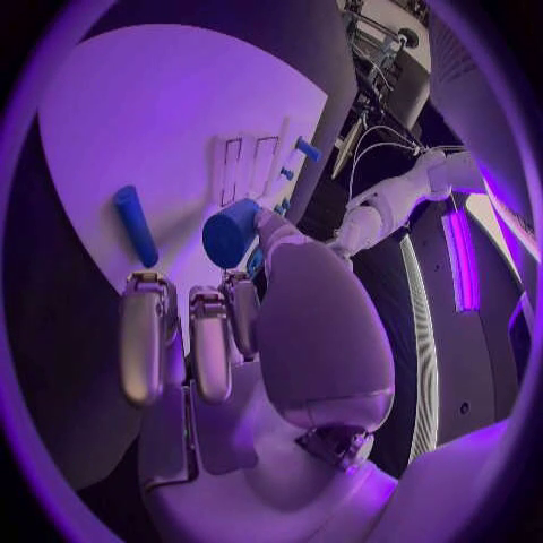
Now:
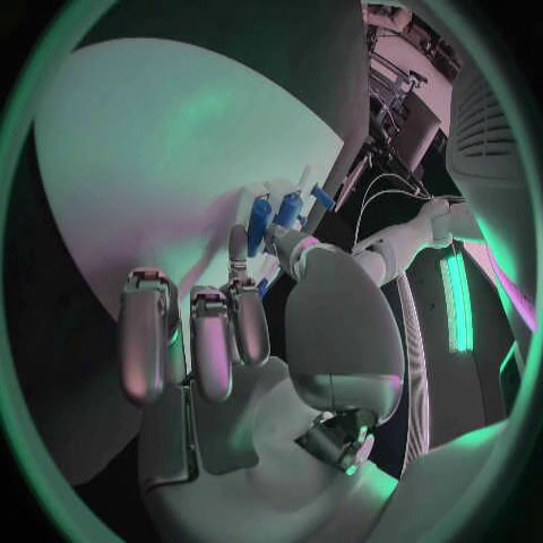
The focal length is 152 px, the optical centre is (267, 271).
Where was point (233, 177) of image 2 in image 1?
[203, 126]
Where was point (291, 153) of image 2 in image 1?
[263, 102]
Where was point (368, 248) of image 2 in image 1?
[362, 203]
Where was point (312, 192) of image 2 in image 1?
[297, 146]
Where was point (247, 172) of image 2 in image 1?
[216, 122]
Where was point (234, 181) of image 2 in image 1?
[205, 131]
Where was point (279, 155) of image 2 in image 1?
[251, 104]
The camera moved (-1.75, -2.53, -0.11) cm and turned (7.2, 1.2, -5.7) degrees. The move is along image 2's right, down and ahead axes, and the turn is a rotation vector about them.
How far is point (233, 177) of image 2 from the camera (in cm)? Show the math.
In image 1: (203, 126)
Lens distortion: too large to triangulate
Depth ≈ 9.8 cm
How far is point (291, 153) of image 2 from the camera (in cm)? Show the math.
In image 1: (263, 102)
Lens distortion: too large to triangulate
Depth ≈ 13.6 cm
